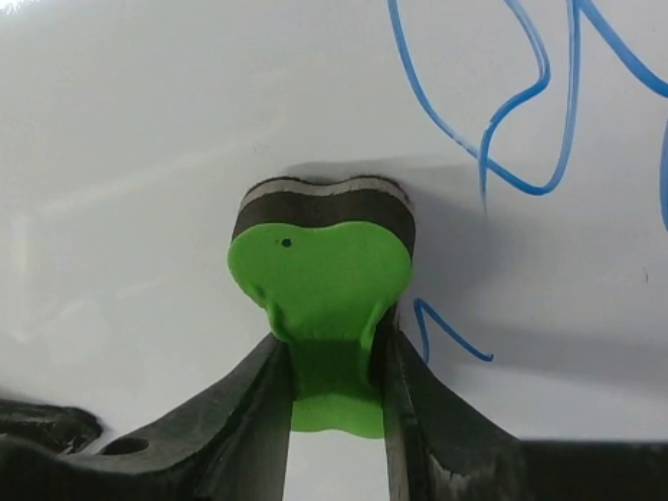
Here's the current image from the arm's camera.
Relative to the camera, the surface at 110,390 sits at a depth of 8.1 inches.
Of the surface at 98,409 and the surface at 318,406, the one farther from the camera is the surface at 98,409.
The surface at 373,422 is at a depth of 5.6 inches.
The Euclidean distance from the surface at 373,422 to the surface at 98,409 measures 4.7 inches.
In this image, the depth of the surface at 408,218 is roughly 4.9 inches.
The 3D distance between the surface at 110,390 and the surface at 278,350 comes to 4.2 inches.
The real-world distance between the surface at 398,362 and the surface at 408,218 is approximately 1.3 inches.
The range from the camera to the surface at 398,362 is 4.6 inches.
